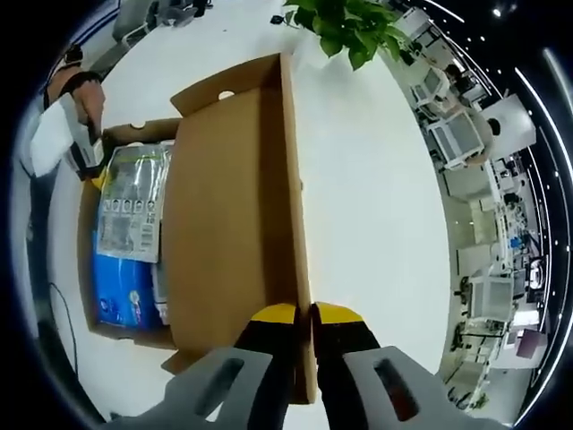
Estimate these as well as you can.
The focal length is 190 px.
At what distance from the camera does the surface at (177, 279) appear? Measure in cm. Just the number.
15.1
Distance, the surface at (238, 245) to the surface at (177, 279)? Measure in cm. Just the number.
8.1
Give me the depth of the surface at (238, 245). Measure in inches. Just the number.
5.7
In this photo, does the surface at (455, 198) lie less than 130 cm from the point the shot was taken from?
no
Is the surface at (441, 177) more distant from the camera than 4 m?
no
